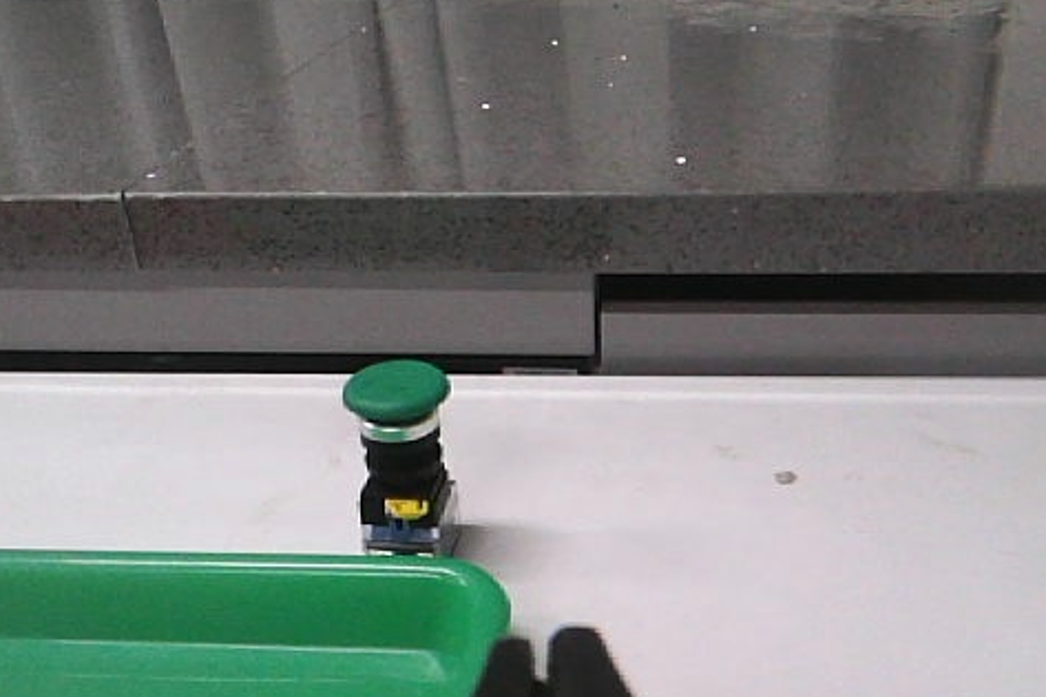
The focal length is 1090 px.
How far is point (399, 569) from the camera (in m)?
0.376
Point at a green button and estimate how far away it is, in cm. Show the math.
Pixel: (396, 390)
Edge pixels: (343, 392), (447, 392)
Apparent size = 447 - 343 = 104 px
Real size ~ 3.7 cm
Depth = focal length * real size / apparent size = 1090 * 3.7 / 104 = 38.8 cm
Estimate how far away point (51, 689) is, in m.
0.368
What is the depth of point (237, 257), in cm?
53.0
